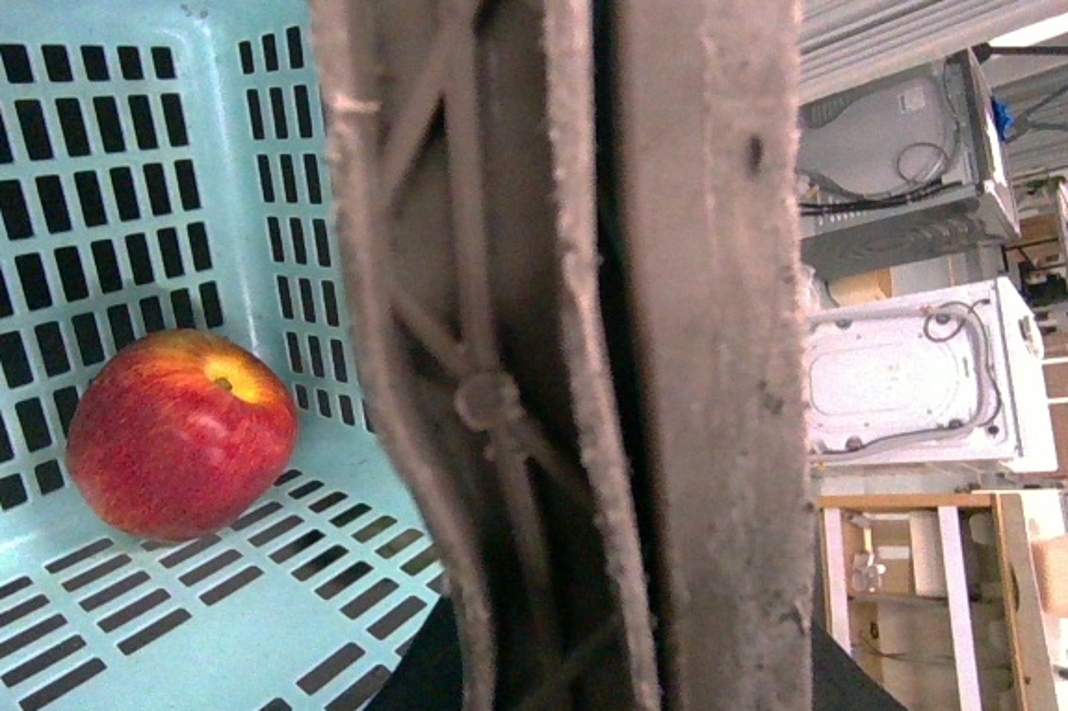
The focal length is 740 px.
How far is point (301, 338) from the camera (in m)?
0.326
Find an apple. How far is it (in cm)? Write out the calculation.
Location: (182, 431)
Edge pixels: (98, 514), (255, 358)
Apparent size = sqrt((255 - 98)**2 + (514 - 358)**2) = 221 px
Real size ~ 7.2 cm
Depth = focal length * real size / apparent size = 740 * 7.2 / 221 = 24.1 cm
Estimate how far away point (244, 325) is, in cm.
33.7
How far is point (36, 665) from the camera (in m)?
0.241
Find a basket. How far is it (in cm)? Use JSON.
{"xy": [132, 186], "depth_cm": 29.3}
